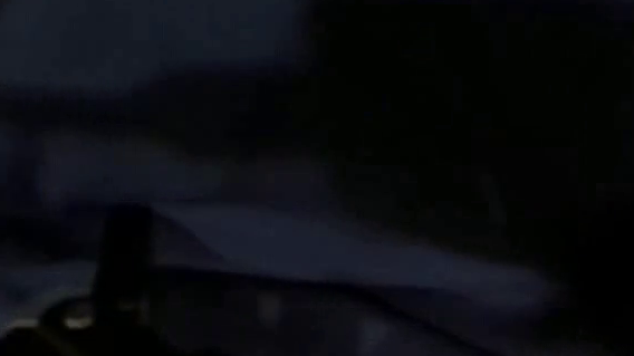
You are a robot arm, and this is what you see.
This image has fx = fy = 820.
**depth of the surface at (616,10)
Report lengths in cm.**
16.0 cm

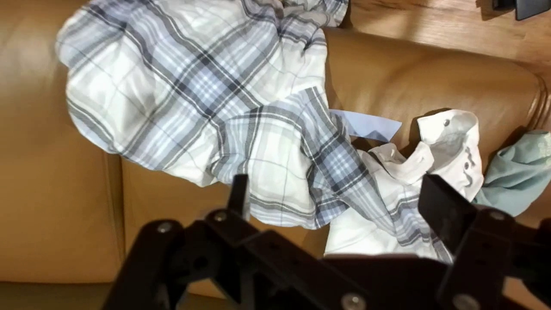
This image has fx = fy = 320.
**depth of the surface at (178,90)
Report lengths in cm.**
36.0 cm

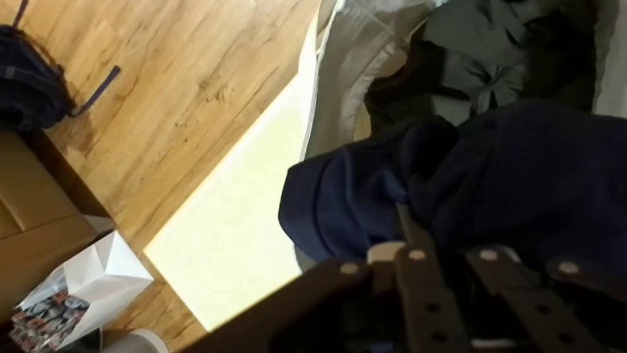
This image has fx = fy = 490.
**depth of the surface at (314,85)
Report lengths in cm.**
47.1 cm

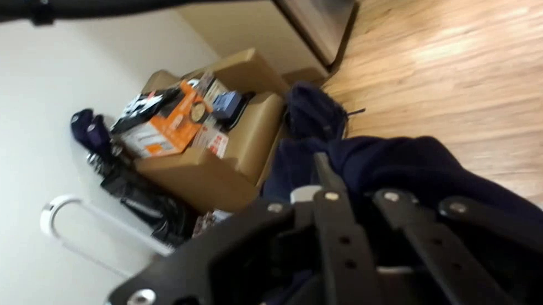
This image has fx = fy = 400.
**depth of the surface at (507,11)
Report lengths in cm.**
221.0 cm

